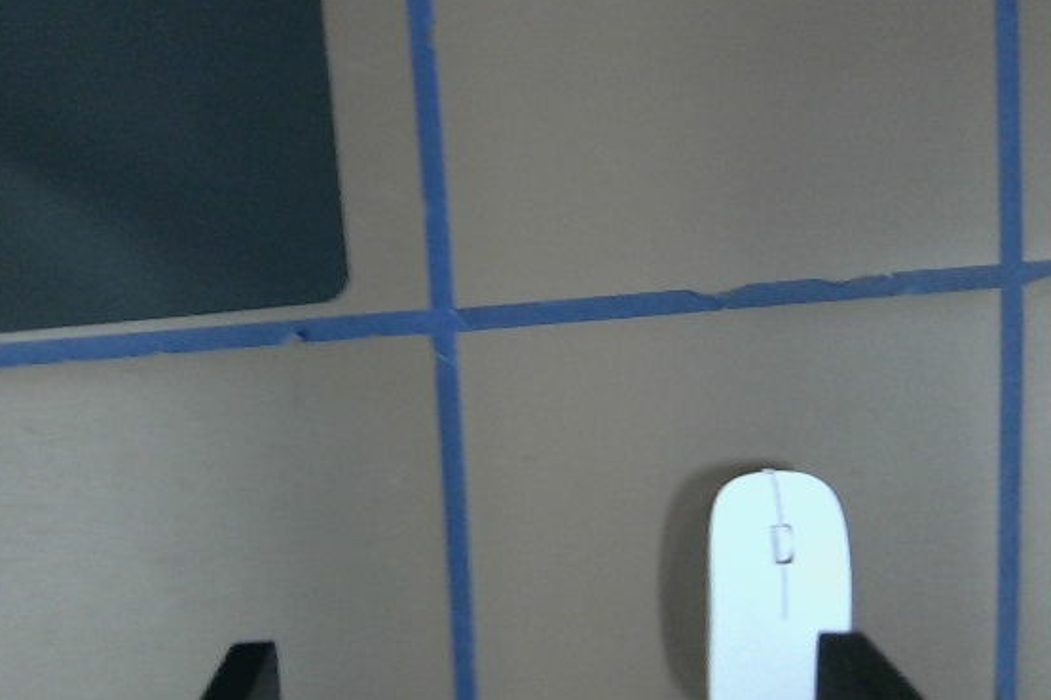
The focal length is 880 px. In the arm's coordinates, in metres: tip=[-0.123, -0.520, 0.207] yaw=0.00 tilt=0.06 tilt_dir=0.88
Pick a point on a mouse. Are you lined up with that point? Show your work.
Mouse: at (778, 528)
Spot straight below the gripper: (487, 445)
Error right in the image ~ 0.121 m
Error up in the image ~ -0.037 m
Image right, in the arm's axes = (cos(yaw), sin(yaw)) = (cos(0.00), sin(0.00)) = (1.000, 0.000)
Image up, in the arm's axes = (-sin(yaw), cos(yaw)) = (0.000, 1.000)
Move = error right * image right + error up * image up = 0.121 * (1.000, 0.000) + (-0.037) * (0.000, 1.000) = (0.121, -0.037) m
Target = tip + move = (-0.123, -0.520) + (0.121, -0.037) = (-0.002, -0.557) m
Distance to move = sqrt(0.121**2 + (-0.037)**2) = 0.127 m
Lined up (within 0.02 m)? 0.127 >= 0.02, so no
